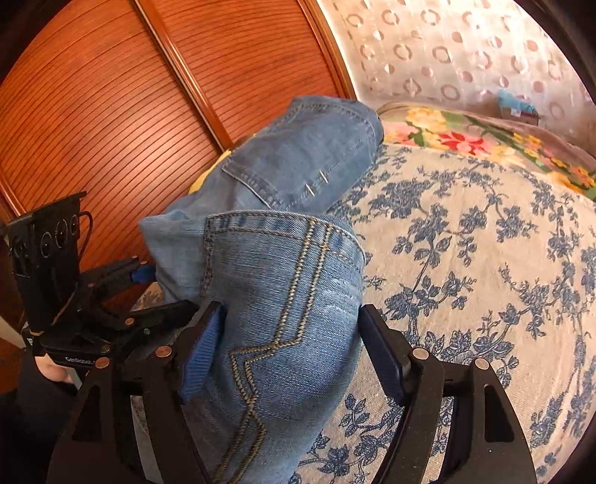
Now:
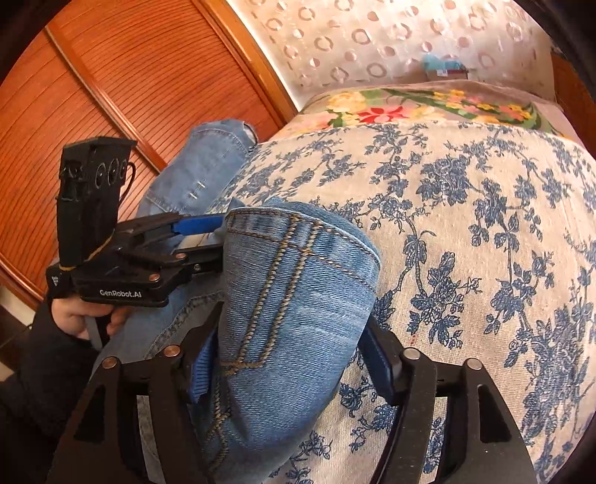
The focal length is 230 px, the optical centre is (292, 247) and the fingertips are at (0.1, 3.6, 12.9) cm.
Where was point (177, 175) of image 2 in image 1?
[288, 154]
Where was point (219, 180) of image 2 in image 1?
[346, 178]
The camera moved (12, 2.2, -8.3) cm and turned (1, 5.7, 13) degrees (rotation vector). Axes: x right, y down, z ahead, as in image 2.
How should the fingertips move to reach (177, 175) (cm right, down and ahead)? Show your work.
In image 1: (288, 154)
Lens distortion: too large to triangulate
Estimated depth ≈ 28.5 cm
Right of the camera ≈ -16.1 cm
Down from the camera ≈ -10.1 cm
From the fingertips = (right, down, depth) − fingertips = (-16.1, -10.1, 28.5) − (0.1, 3.6, 12.9) = (-16.2, -13.7, 15.6) cm
Between the fingers? no
